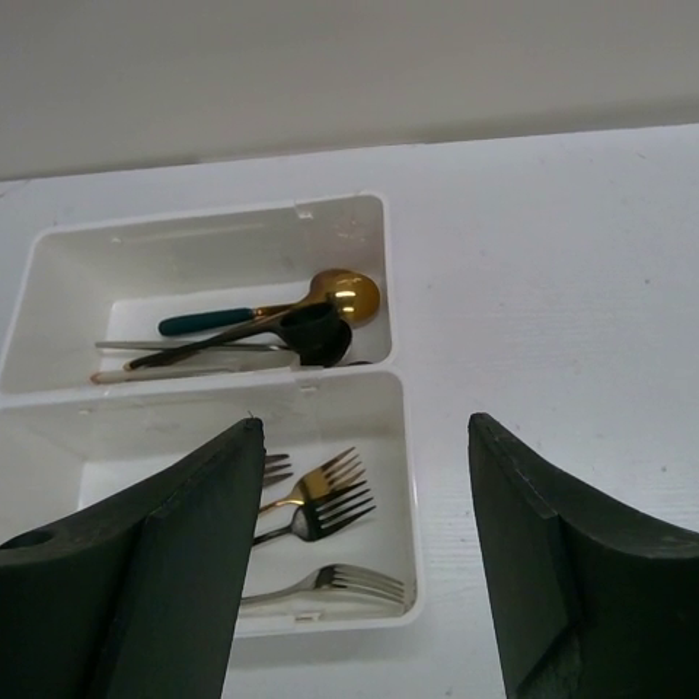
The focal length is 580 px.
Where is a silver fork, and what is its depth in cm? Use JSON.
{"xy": [332, 578], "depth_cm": 37.3}
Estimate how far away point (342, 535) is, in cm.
38.8
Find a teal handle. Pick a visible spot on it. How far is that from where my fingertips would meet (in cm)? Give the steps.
Where the fingertips would meet: pixel (365, 428), depth: about 14.9 cm
Teal handle: pixel (190, 324), depth: about 46.6 cm
Ahead = object depth - fingertip depth = 46.6 - 14.9 = 31.7 cm
Right of the fingertips: about -15.3 cm
Down from the fingertips: about -4.3 cm
Distance = sqrt(ahead^2 + right^2 + down^2) = sqrt(31.7^2 + (-15.3)^2 + (-4.3)^2) = 35.5 cm
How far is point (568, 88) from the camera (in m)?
0.505
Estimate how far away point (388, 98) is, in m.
0.512
